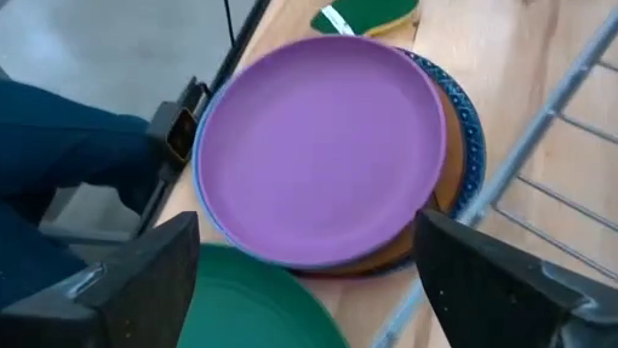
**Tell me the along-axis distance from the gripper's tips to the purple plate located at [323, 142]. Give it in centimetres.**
22.4

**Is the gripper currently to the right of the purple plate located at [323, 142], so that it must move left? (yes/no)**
no

